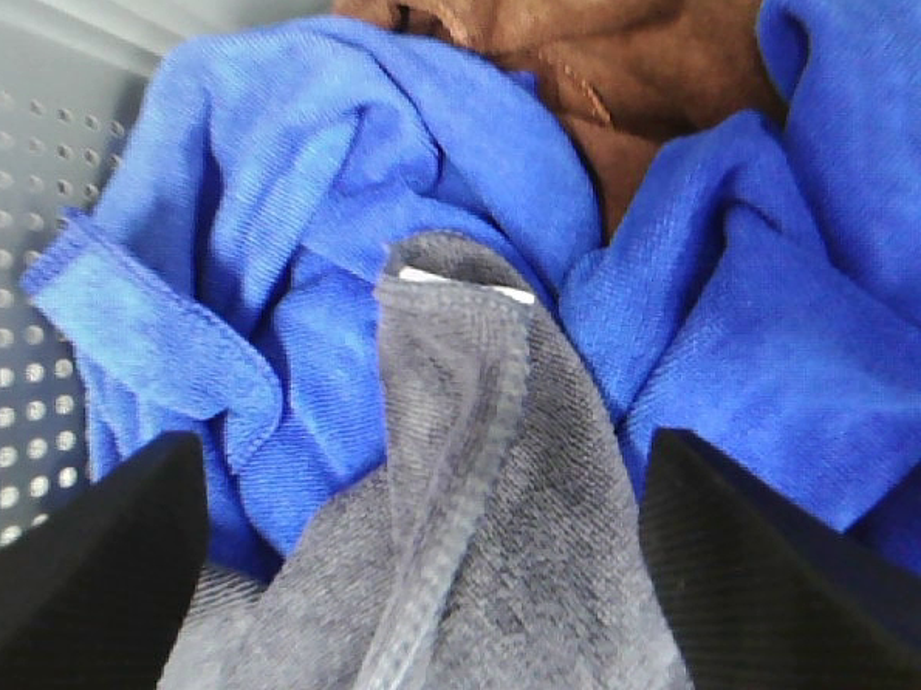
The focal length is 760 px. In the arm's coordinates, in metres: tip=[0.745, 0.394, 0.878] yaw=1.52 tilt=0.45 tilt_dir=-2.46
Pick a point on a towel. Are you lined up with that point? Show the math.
Towel: pixel (472, 475)
Spot straight below the gripper: (446, 462)
Gap right in the picture ≈ 0.005 m
Gap up in the picture ≈ -0.002 m
Picture right, in the arm's axes = (cos(yaw), sin(yaw)) = (cos(1.52), sin(1.52)) = (0.051, 0.999)
Picture up, in the arm's axes = (-sin(yaw), cos(yaw)) = (-0.999, 0.051)
Move = gap right · picture right + gap up · picture up = 0.005 · (0.051, 0.999) + (-0.002) · (-0.999, 0.051) = (0.002, 0.005) m
Goal = tip + move = (0.745, 0.394) + (0.002, 0.005) = (0.747, 0.399) m
Length of the move = √(0.002² + 0.005²) = 0.005 m
Lined up (within 0.02 m)? 0.005 < 0.02, so yes
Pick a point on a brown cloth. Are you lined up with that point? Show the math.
Brown cloth: pixel (612, 27)
Spot straight below the gripper: (446, 462)
Gap right in the picture ≈ 0.021 m
Gap up in the picture ≈ 0.102 m
Picture right, in the arm's axes = (cos(yaw), sin(yaw)) = (cos(1.52), sin(1.52)) = (0.051, 0.999)
Picture up, in the arm's axes = (-sin(yaw), cos(yaw)) = (-0.999, 0.051)
Move = gap right · picture right + gap up · picture up = 0.021 · (0.051, 0.999) + 0.102 · (-0.999, 0.051) = (-0.101, 0.026) m
Goal = tip + move = (0.745, 0.394) + (-0.101, 0.026) = (0.644, 0.420) m
Length of the move = √((-0.101)² + 0.026²) = 0.104 m
Lined up (within 0.02 m)? 0.104 ≥ 0.02, so no
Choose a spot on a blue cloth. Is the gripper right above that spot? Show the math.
Blue cloth: pixel (288, 181)
Spot straight below the gripper: (446, 462)
Gap right in the picture ≈ -0.060 m
Gap up in the picture ≈ 0.056 m
Picture right, in the arm's axes = (cos(yaw), sin(yaw)) = (cos(1.52), sin(1.52)) = (0.051, 0.999)
Picture up, in the arm's axes = (-sin(yaw), cos(yaw)) = (-0.999, 0.051)
Move = gap right · picture right + gap up · picture up = -0.060 · (0.051, 0.999) + 0.056 · (-0.999, 0.051) = (-0.059, -0.057) m
Goal = tip + move = (0.745, 0.394) + (-0.059, -0.057) = (0.686, 0.337) m
Length of the move = √((-0.059)² + (-0.057)²) = 0.082 m
Lined up (within 0.02 m)? 0.082 ≥ 0.02, so no
